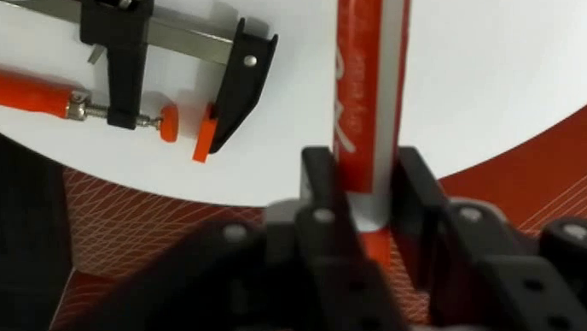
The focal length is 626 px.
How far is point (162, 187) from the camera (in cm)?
48.5
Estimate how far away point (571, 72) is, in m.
0.405
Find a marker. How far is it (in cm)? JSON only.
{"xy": [368, 42], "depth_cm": 14.4}
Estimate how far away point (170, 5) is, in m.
0.398
